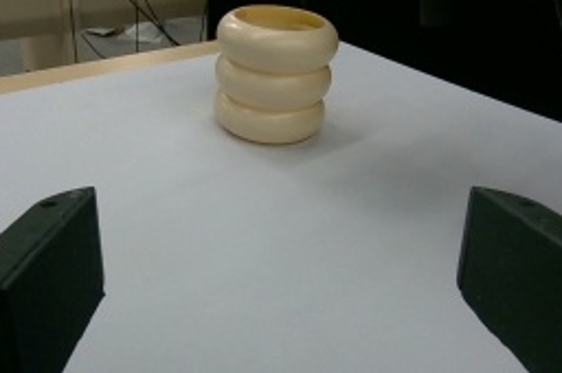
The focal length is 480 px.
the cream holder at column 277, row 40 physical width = 4 inches
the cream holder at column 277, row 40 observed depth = 14 inches
